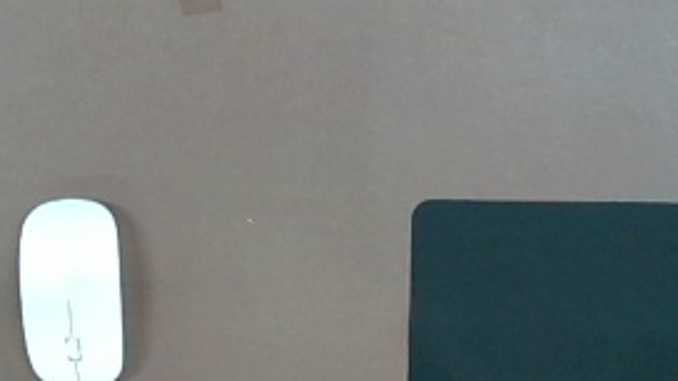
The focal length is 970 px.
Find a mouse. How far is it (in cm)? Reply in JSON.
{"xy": [76, 294], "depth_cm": 56.1}
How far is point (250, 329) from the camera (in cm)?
58.0
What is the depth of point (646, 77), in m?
0.56
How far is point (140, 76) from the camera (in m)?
0.56
